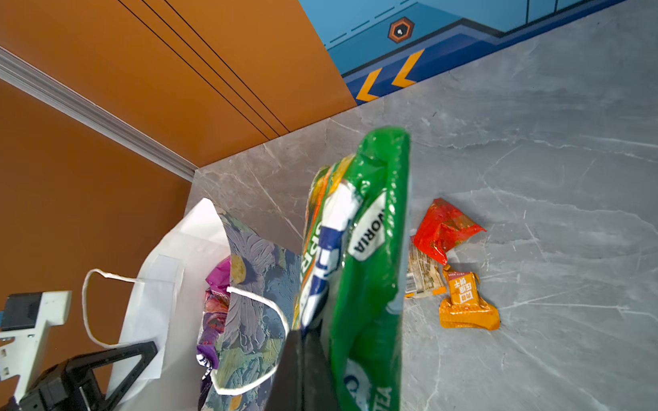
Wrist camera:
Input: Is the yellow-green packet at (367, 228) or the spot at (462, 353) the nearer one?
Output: yellow-green packet at (367, 228)
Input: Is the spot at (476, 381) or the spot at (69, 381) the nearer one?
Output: spot at (69, 381)
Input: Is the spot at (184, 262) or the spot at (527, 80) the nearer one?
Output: spot at (184, 262)
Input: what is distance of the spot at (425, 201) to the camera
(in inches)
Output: 18.8
